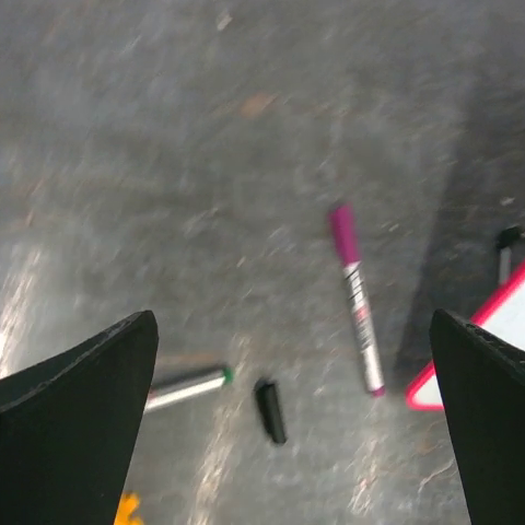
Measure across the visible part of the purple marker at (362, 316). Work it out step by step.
Actual span: about 14.0 cm
Endpoints: (339, 206), (380, 395)
Span in the image = sqrt((380 - 339)^2 + (395 - 206)^2) = 193 px
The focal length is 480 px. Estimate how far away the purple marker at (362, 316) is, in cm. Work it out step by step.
Depth = focal length * actual span / span in the image = 480 * 14.0 / 193 = 34.8 cm
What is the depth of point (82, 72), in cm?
27.4
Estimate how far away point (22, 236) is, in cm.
26.4
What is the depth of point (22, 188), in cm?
26.4
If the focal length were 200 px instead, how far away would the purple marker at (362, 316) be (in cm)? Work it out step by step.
Depth = focal length * actual span / span in the image = 200 * 14.0 / 193 = 14.5 cm
